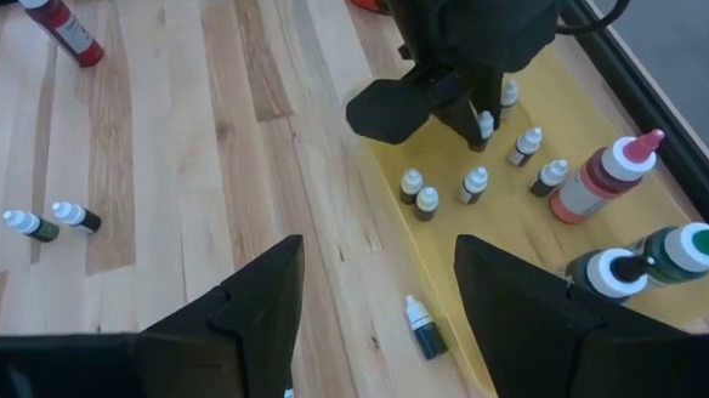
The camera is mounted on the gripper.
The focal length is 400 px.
Input: So is the small dark bottle located at (23, 221) left of the fingers, or right of them? Return JSON.
Output: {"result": "left"}
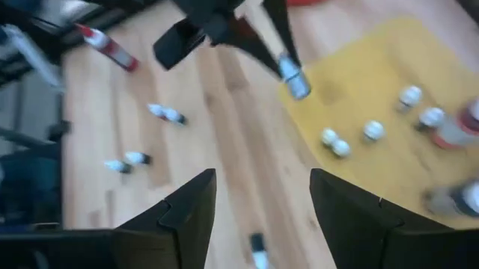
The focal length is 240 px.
Input: So is the small bottle located at (412, 94) left of the fingers, or right of them? Return JSON.
Output: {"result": "right"}
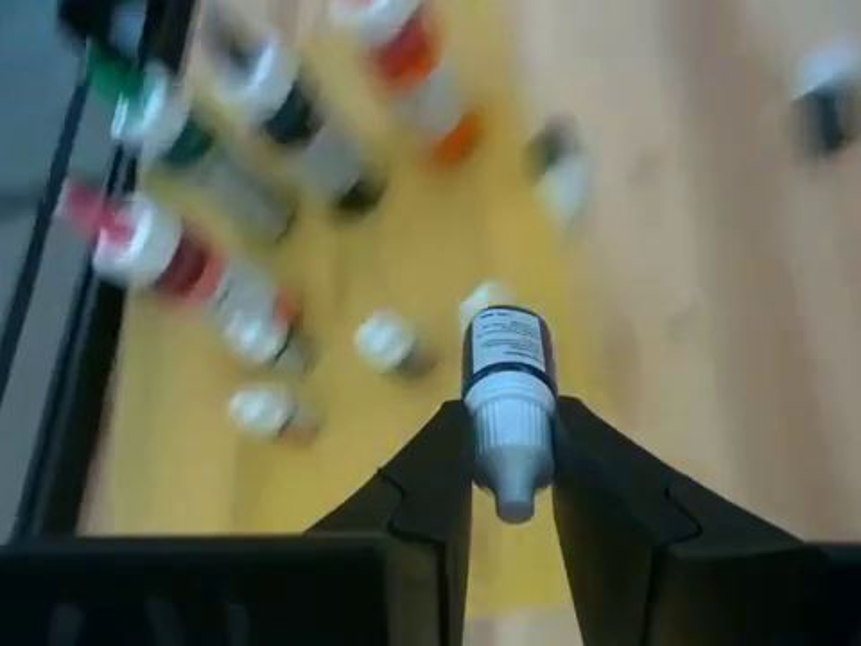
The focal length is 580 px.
Input: So is the small bottle located at (413, 81) left of the fingers, or right of them? Return JSON.
Output: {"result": "left"}
